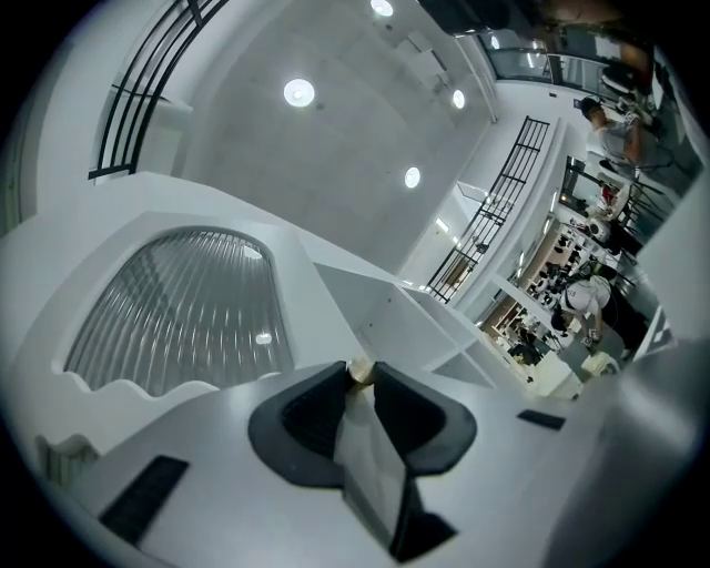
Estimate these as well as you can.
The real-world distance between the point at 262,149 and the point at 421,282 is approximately 683.1 centimeters.
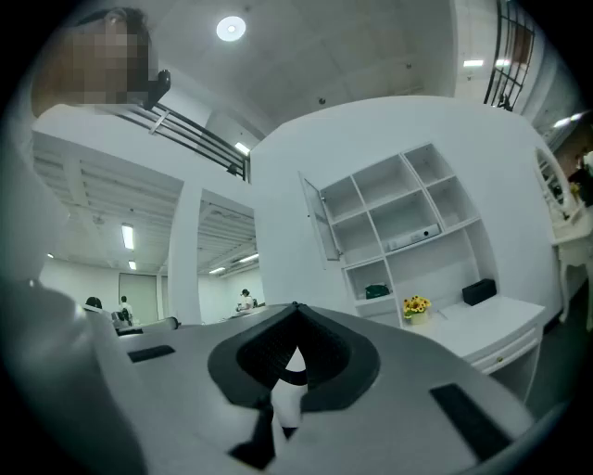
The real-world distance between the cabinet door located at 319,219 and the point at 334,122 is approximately 152.4 centimeters.
